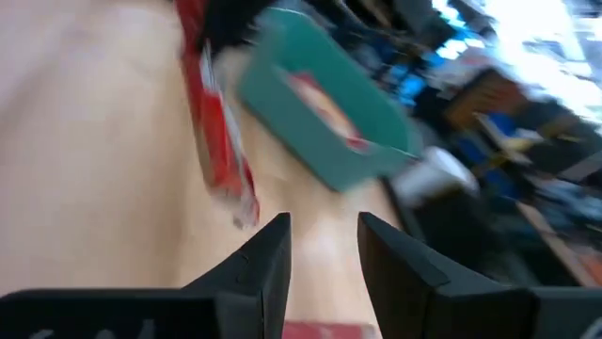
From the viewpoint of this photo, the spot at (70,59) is 0.285 metres away.
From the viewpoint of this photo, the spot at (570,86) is 3.277 metres away.
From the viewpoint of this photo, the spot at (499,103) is 3.727 metres away.
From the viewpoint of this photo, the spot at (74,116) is 0.252 metres away.
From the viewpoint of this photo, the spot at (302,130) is 0.422 metres away.
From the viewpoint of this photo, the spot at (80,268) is 0.188 metres away.
